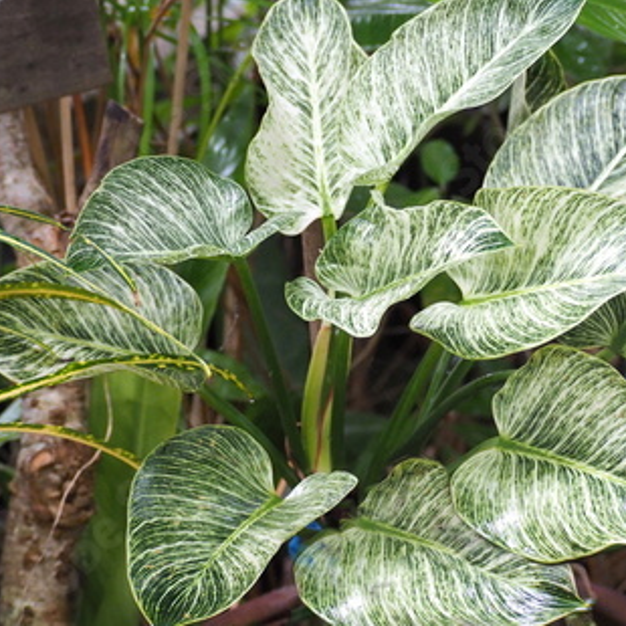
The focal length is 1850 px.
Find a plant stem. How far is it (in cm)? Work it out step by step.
Position in the image: (271, 360)
Edge pixels: (241, 259), (301, 463)
Span in the image = sqrt((301 - 241)^2 + (463 - 259)^2) = 213 px
Actual span ≈ 14.1 cm
Depth = focal length * actual span / span in the image = 1850 * 14.1 / 213 = 122.5 cm
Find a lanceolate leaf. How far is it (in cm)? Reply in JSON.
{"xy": [602, 13], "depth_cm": 126.8}
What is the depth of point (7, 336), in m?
1.138
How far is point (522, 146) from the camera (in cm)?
120.7
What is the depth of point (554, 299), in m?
1.072
